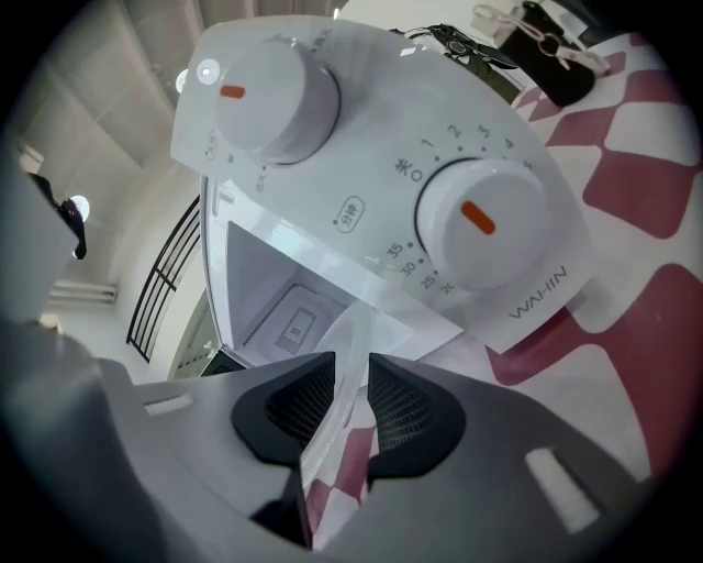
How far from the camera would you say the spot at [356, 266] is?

Somewhere near 97 mm.

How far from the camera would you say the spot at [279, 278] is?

Somewhere near 286 mm.

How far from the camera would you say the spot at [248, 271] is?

Somewhere near 172 mm.

